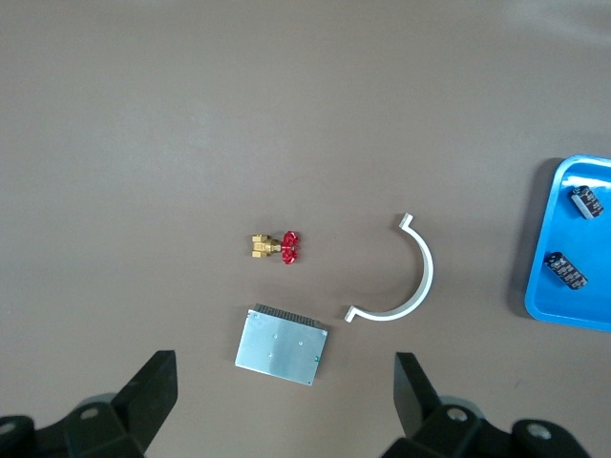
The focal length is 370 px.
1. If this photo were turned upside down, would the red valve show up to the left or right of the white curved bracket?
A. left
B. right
B.
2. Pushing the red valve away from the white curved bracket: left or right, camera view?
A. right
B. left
B.
